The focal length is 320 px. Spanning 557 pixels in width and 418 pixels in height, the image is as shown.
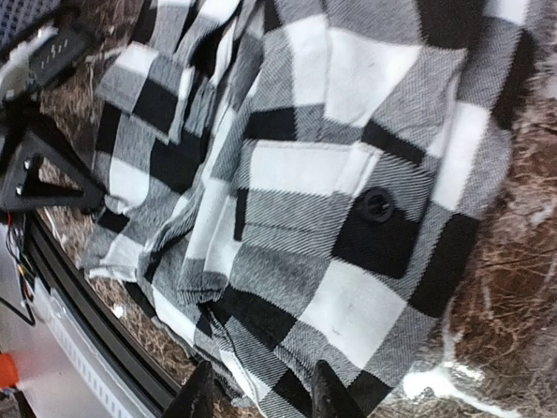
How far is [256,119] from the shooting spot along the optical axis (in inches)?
4.96

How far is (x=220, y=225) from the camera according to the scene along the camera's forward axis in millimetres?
142

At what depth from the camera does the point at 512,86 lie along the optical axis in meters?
0.092

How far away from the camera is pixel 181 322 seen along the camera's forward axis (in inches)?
6.80

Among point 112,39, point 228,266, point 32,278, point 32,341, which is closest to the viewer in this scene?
point 228,266

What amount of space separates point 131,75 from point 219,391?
0.661 ft

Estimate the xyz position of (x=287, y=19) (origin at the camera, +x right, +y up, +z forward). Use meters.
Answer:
(0.005, 0.077, 0.116)

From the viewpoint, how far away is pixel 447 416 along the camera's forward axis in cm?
11.2

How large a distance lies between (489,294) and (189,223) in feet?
0.478

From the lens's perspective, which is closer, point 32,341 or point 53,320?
point 53,320

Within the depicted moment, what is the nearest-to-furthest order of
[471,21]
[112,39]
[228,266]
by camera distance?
[471,21]
[228,266]
[112,39]

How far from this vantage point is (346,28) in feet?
0.358

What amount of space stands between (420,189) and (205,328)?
12.6 cm

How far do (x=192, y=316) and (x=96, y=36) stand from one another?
0.602ft

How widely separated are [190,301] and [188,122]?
0.090 meters

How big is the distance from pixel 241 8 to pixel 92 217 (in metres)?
0.201

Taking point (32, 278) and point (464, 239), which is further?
point (32, 278)

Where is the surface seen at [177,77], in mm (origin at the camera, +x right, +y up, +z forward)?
(-52, 69, 153)

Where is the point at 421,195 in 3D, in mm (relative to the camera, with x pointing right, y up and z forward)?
(50, 5, 105)

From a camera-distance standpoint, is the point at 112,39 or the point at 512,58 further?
the point at 112,39

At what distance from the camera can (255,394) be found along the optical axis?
136mm

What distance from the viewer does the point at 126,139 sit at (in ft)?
0.617

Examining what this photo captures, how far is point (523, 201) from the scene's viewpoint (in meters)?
0.100
